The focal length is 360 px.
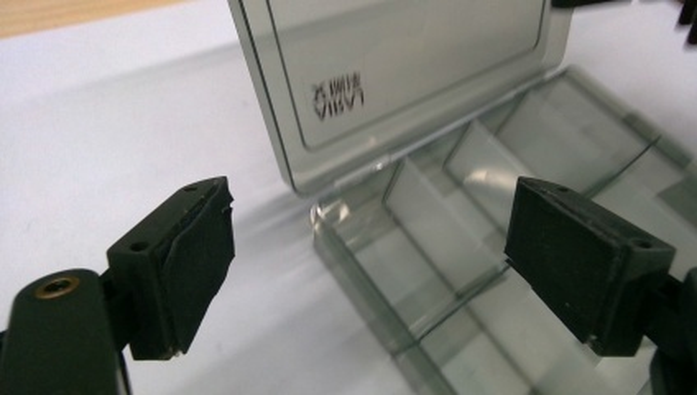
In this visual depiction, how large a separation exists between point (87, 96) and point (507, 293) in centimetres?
24.1

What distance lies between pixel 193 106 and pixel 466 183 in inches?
6.58

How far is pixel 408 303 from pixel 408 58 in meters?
0.115

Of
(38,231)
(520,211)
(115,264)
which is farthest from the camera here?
(38,231)

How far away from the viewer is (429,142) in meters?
0.178

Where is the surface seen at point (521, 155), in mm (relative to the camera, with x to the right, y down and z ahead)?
(110, -26, 223)

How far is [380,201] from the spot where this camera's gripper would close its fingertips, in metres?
0.082

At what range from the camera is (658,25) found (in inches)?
14.26

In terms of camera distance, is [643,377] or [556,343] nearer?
[556,343]

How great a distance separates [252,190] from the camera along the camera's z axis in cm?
18.9

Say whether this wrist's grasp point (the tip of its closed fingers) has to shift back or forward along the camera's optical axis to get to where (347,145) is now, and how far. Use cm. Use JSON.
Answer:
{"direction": "forward", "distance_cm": 5.0}

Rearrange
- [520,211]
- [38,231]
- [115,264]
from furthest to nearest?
[38,231]
[520,211]
[115,264]

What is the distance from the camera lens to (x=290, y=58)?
13.3 cm

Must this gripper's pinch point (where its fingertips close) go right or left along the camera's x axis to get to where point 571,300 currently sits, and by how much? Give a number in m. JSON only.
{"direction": "right", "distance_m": 0.041}

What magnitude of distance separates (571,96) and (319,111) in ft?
0.565

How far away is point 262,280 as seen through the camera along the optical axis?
6.52 inches

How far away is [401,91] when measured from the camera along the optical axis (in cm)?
17.0

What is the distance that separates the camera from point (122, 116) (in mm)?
199

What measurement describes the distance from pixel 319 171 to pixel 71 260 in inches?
4.58

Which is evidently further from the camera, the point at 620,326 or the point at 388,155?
the point at 388,155

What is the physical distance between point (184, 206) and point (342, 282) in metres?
0.103

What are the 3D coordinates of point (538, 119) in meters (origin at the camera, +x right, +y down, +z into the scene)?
(0.110, -0.045, 0.204)

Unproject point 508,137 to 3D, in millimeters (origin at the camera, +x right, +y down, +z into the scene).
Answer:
(102, -38, 225)

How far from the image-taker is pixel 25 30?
246 mm

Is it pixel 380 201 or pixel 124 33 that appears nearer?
pixel 380 201

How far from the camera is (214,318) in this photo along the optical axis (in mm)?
154

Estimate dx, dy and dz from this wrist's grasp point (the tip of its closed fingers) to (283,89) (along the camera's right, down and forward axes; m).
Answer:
(-0.035, -0.048, 0.023)
